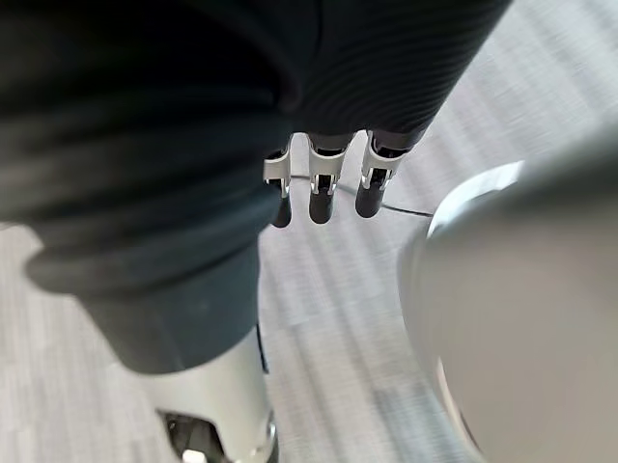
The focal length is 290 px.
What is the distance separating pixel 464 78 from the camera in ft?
1.718

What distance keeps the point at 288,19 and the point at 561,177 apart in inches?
6.19

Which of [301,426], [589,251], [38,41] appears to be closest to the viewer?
[38,41]

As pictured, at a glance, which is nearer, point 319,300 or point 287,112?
point 287,112

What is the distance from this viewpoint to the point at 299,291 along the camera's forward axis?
0.624 metres

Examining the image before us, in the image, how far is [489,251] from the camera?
0.490 feet

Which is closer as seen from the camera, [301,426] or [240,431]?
[240,431]

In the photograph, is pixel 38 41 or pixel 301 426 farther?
pixel 301 426

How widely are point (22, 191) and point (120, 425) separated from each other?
1099 millimetres

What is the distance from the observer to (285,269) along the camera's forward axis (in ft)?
2.111

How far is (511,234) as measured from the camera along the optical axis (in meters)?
0.143

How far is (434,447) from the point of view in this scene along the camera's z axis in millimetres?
492

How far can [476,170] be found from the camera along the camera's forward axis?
1.653 feet

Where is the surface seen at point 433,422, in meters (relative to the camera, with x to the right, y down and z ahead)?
(0.224, 0.304, 0.495)

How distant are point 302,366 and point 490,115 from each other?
1.919 ft

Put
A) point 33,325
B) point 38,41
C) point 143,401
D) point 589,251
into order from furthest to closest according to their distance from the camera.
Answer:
1. point 33,325
2. point 143,401
3. point 589,251
4. point 38,41

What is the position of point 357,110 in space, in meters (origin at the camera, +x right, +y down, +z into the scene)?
(0.016, -0.038, 0.082)

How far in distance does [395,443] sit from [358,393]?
9.9 cm

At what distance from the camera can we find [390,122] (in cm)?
9.2

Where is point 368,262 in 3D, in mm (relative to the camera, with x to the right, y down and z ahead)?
(131, 38, 566)

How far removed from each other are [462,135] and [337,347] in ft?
1.500

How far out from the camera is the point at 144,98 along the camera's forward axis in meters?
0.041

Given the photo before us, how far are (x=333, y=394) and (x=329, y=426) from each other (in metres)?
0.064
